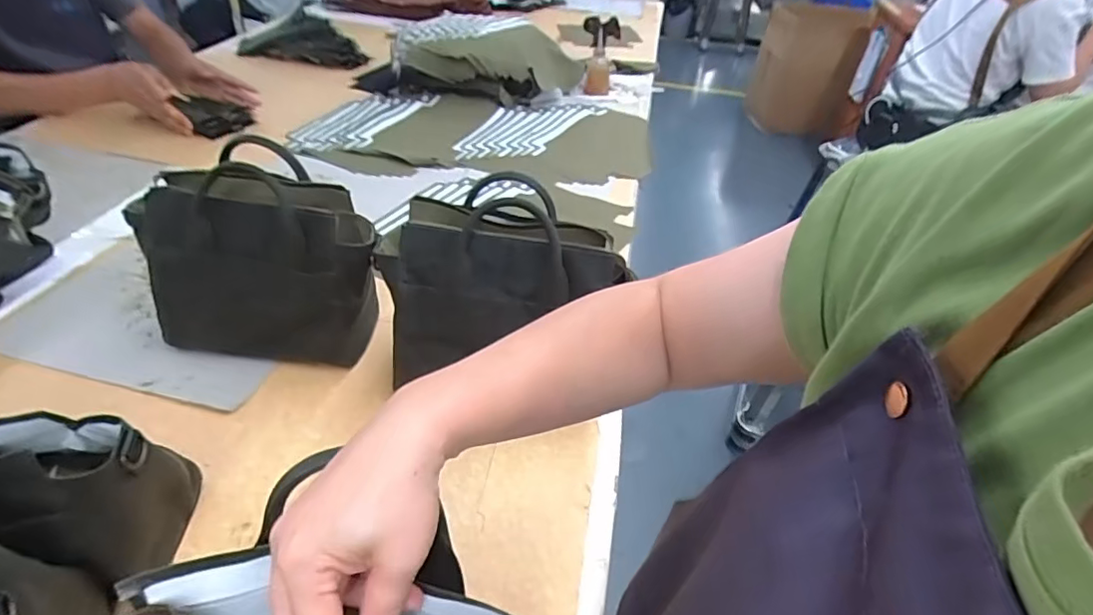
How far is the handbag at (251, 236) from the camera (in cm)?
67.2
